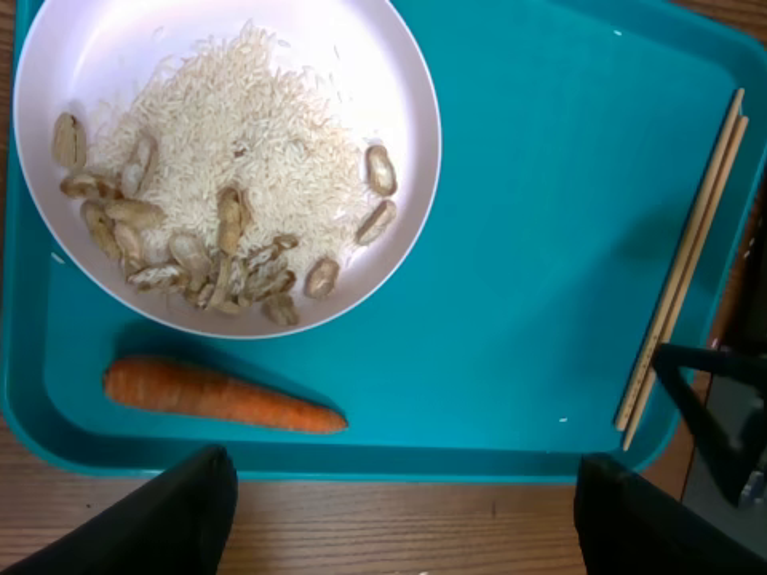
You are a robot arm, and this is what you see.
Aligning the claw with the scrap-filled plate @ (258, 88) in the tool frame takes 7.0 centimetres left and 5.0 centimetres up.
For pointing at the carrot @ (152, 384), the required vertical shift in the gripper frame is down.
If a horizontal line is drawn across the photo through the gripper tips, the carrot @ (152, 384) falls above it.
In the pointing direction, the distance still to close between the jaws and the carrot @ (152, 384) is 13.0 centimetres.
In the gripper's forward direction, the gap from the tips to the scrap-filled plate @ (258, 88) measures 18.9 centimetres.
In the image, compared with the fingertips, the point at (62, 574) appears lower.
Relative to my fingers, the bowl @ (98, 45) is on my left.
